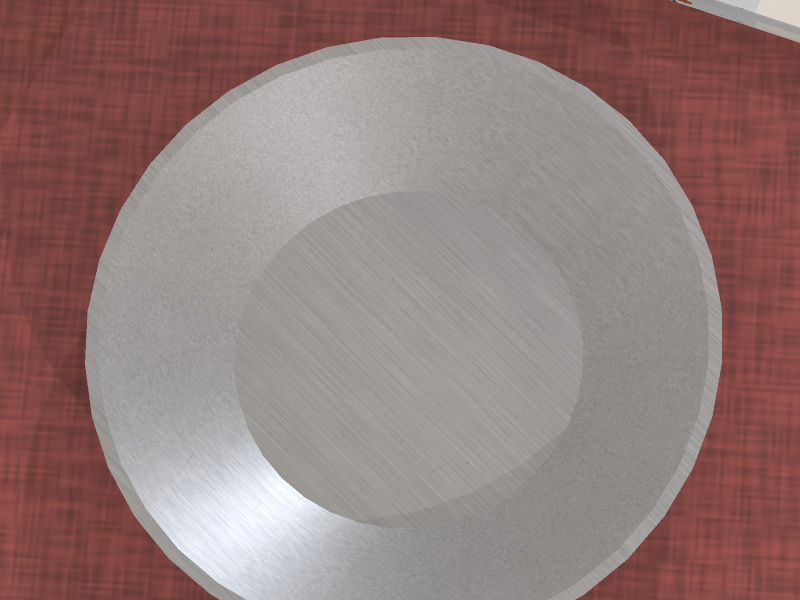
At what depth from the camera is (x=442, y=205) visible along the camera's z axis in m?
0.82

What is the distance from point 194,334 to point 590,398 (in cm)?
9.2

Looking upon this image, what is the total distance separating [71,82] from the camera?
83.8cm

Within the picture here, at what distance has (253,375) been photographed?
0.81 meters

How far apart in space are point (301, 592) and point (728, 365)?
0.367 ft

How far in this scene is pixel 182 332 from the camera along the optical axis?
0.81m

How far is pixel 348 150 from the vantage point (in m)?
0.82

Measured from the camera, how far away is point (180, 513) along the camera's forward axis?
787 millimetres

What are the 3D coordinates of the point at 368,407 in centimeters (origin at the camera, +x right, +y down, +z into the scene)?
(-0.7, 2.5, 80.5)

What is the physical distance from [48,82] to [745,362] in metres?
0.18

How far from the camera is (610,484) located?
0.79 metres

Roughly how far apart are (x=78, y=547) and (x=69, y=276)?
2.57 inches

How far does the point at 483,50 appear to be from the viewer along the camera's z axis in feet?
2.65

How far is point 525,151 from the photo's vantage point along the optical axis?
81.0 centimetres

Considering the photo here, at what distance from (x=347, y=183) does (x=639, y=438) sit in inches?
3.68

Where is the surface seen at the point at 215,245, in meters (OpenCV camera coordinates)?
(-0.043, -0.013, 0.812)

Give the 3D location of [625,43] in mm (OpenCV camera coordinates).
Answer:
(53, -61, 829)

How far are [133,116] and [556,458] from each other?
0.13m
